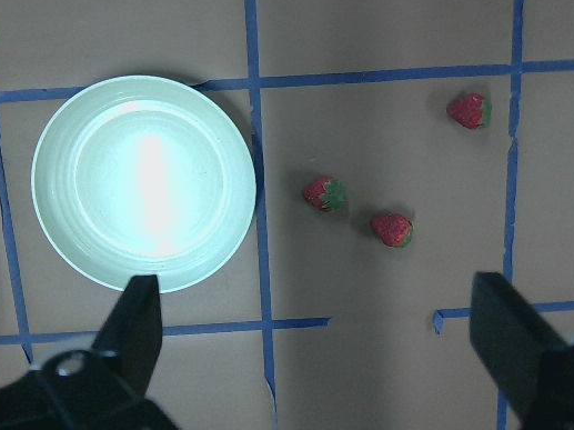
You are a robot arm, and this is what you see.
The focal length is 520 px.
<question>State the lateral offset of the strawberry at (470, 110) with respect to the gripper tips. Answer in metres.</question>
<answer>It's 0.148 m to the right.</answer>
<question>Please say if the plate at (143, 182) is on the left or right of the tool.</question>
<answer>Left, as far as I can tell.</answer>
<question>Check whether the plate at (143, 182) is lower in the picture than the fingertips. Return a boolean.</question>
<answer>False.</answer>
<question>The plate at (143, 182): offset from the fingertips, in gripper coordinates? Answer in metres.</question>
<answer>It's 0.141 m to the left, 0.046 m down and 0.311 m forward in the gripper's frame.</answer>
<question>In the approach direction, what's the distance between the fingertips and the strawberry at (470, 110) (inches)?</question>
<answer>Something like 12.0 in.</answer>
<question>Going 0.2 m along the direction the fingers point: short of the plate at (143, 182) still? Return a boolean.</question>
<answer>True</answer>
